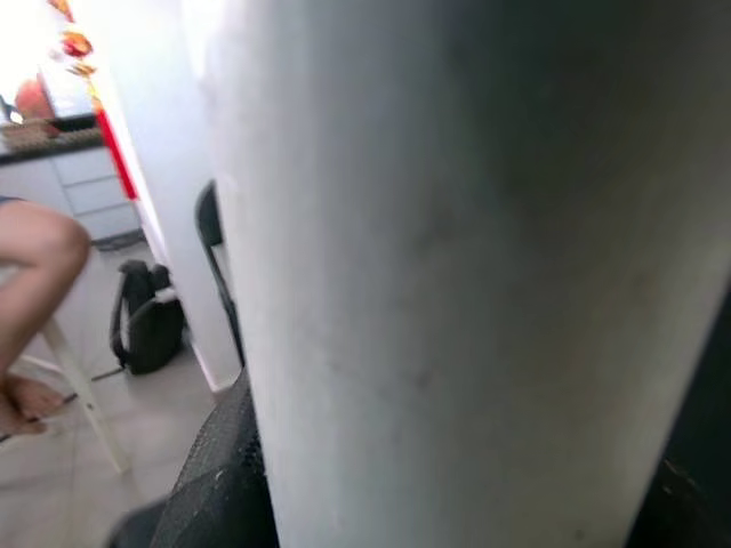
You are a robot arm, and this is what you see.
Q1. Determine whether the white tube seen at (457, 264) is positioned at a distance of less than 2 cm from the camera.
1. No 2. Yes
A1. 1

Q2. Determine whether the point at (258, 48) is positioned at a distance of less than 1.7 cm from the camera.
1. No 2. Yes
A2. 1

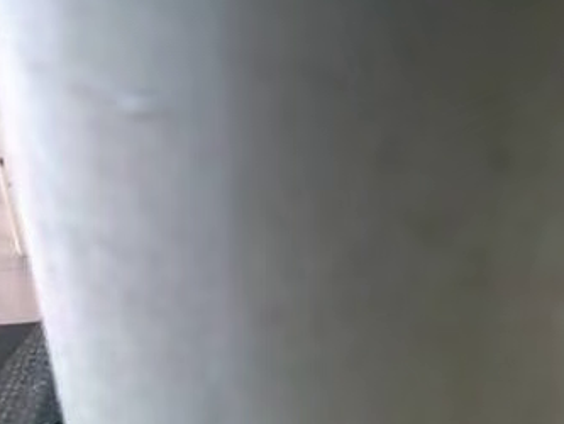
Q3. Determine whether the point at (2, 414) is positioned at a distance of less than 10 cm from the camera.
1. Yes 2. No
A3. 1

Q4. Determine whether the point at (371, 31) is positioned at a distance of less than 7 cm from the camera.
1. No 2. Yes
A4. 2

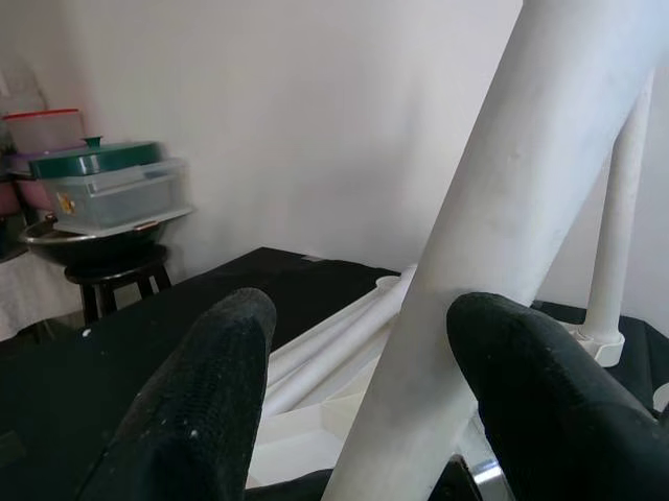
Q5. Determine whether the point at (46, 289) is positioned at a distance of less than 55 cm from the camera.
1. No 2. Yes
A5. 1

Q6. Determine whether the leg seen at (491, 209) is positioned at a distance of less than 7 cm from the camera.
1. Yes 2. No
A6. 2

